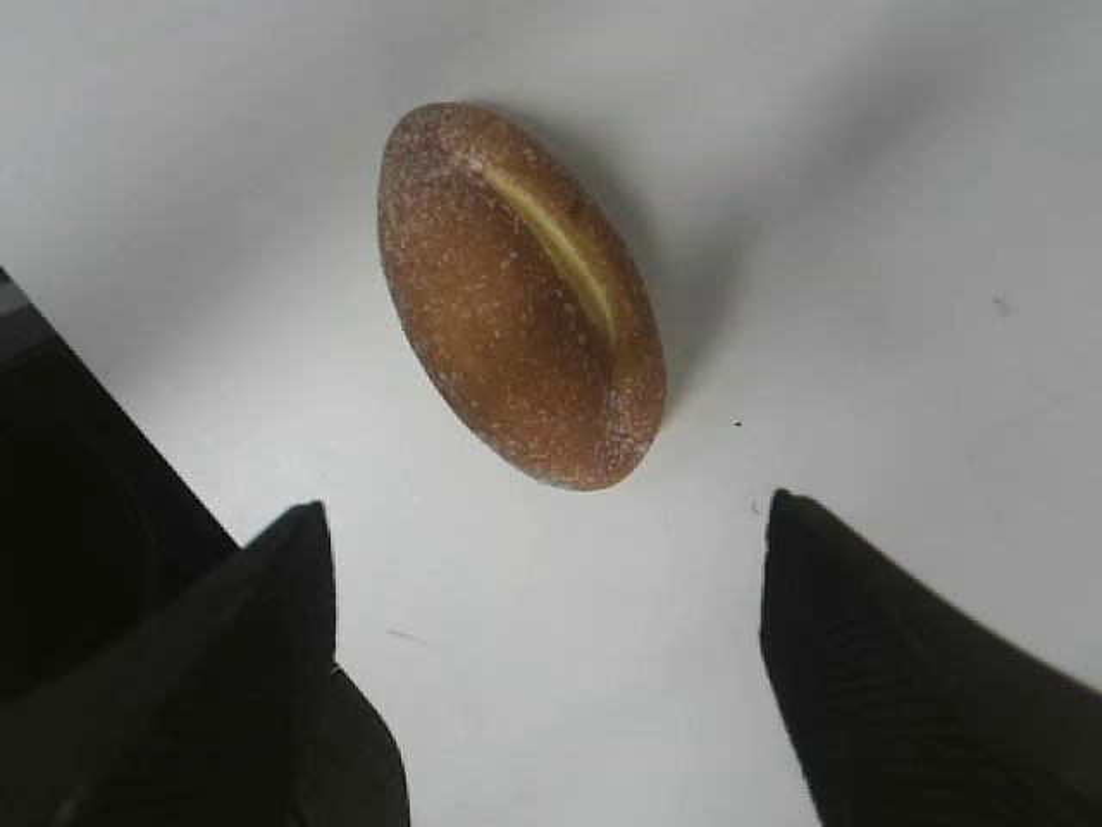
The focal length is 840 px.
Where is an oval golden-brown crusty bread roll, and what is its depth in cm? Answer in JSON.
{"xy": [513, 283], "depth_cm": 21.1}
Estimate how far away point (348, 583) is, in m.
0.28
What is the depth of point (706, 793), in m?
0.29
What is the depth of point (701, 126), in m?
0.26
